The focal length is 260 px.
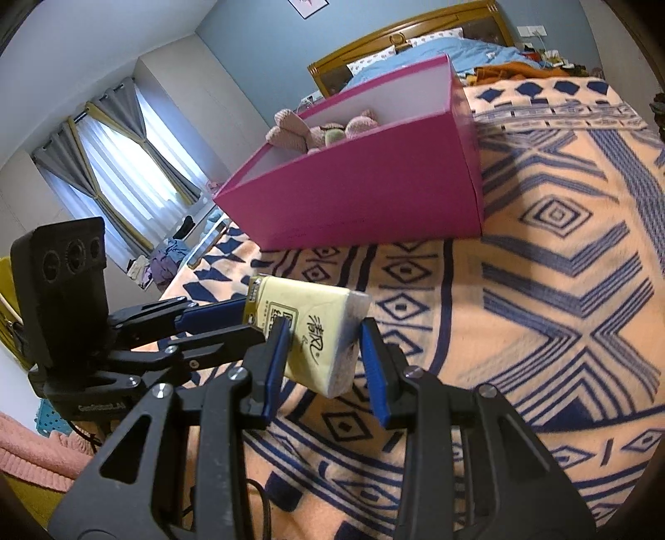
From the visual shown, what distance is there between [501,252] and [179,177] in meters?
2.670

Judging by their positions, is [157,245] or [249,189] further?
[157,245]

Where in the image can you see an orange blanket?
[561, 291]

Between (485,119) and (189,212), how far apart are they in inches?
100.80

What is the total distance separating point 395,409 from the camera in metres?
0.067

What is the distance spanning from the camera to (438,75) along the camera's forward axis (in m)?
0.247

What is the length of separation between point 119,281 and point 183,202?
41.26 inches

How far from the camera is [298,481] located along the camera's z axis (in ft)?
0.405

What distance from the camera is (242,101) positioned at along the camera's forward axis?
2.248m

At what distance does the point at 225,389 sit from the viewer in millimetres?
70

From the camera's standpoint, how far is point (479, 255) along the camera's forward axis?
165 millimetres

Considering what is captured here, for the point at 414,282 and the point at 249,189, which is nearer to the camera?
the point at 414,282

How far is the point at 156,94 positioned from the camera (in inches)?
67.21

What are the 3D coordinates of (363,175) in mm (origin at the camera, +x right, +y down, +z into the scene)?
(29, -63, 176)

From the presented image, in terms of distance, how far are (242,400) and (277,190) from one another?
0.637ft

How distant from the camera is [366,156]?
0.530ft

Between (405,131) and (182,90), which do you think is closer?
(405,131)

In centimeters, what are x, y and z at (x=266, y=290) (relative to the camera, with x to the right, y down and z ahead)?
(-3.3, 1.7, 14.8)
